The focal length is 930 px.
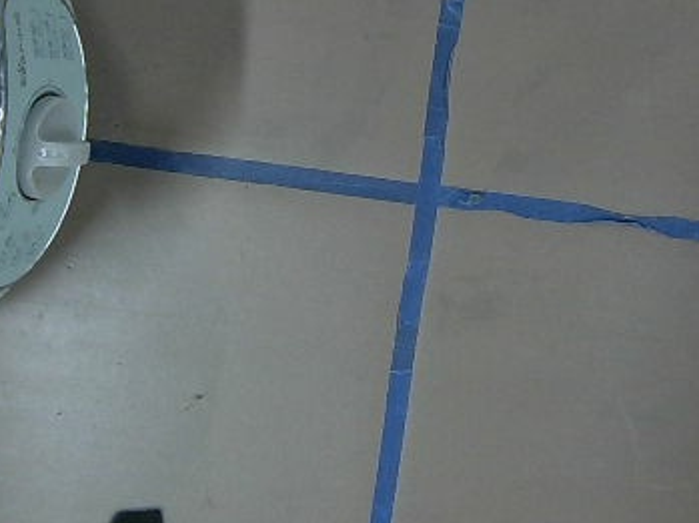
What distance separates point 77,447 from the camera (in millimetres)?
452

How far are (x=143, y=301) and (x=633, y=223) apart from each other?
229 millimetres

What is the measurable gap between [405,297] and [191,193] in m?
0.109

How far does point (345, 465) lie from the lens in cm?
44.7

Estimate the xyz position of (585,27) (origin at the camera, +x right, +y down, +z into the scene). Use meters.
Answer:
(0.105, -0.104, 0.402)

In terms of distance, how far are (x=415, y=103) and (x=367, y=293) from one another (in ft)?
0.296

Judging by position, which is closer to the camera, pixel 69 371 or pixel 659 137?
pixel 659 137

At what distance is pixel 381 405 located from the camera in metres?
0.440

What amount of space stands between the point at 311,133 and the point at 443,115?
6.0cm

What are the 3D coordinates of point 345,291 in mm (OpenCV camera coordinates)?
(-2, 14, 431)

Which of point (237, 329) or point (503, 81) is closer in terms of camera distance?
point (503, 81)

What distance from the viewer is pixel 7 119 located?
0.311 m

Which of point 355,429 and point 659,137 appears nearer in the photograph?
point 659,137

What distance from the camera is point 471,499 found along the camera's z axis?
0.447 metres

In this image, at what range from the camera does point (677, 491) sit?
1.445 feet

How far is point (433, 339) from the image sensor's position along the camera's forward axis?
43.3cm

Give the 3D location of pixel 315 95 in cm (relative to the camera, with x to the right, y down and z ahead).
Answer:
(-1.5, -7.5, 41.4)

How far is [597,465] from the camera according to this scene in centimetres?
44.0

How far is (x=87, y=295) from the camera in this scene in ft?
1.436

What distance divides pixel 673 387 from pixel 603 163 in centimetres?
11.0

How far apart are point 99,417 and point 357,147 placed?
0.177 metres
